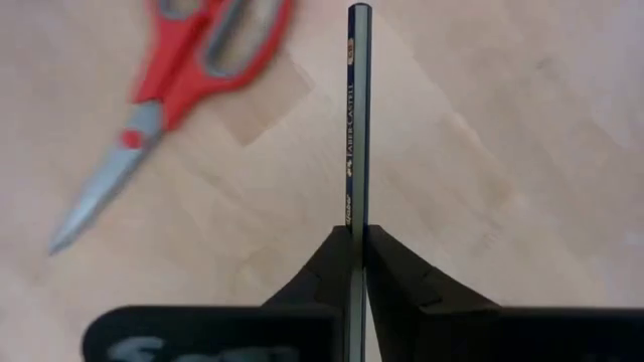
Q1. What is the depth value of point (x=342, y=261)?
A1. roughly 0.078 metres

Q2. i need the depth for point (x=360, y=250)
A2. roughly 0.101 metres

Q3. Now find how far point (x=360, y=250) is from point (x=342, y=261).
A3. roughly 0.024 metres

